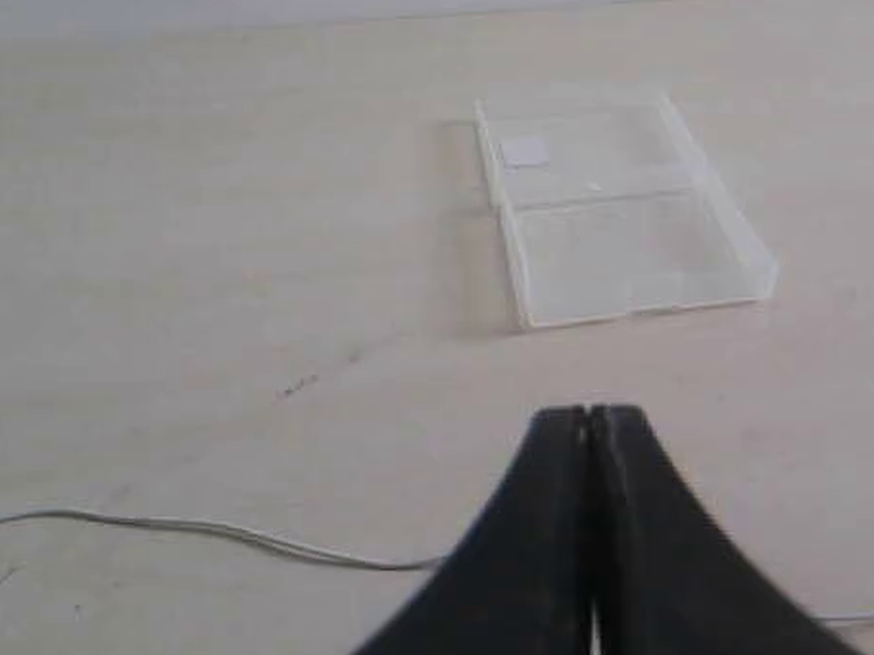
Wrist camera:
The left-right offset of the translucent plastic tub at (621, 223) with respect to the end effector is 2.0 centimetres right.
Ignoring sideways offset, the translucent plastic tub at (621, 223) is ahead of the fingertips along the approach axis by 32.9 centimetres.
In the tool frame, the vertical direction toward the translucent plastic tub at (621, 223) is down.
